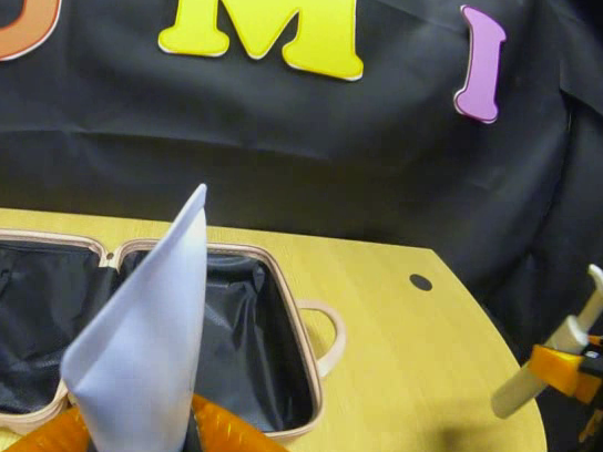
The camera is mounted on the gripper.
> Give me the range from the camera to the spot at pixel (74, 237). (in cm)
38.7cm
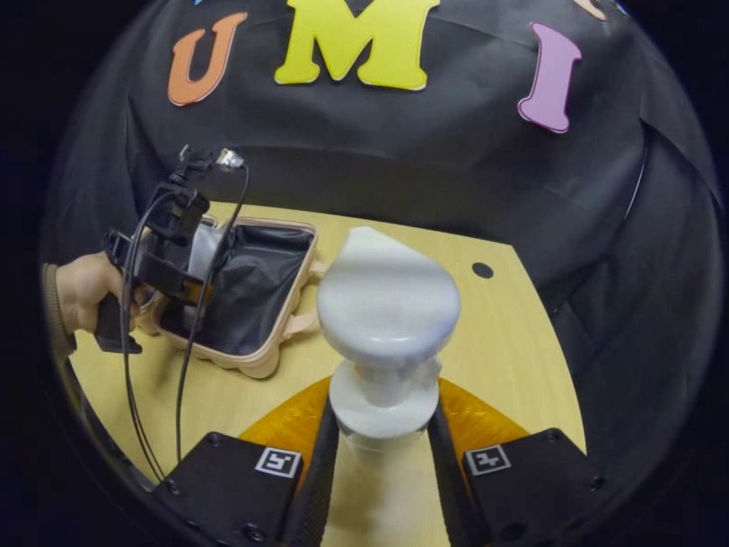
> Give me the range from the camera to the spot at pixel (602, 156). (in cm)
55.4cm
